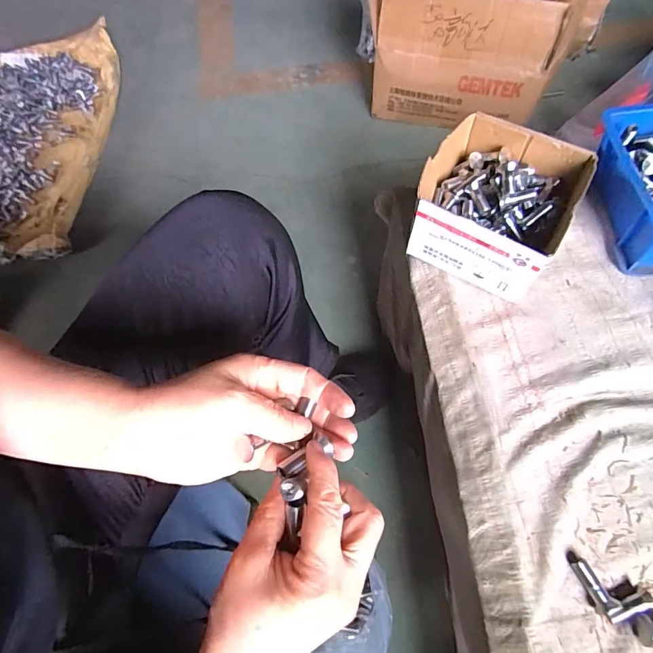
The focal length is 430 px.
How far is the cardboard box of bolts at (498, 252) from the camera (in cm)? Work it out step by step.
Endpoints: (530, 129), (459, 279)
Physical span ≈ 17.4 cm
Apparent span = √((530 - 459)² + (279 - 129)²) = 166 px
Depth = focal length · physical span / apparent span = 430 · 17.4 / 166 = 45.1 cm
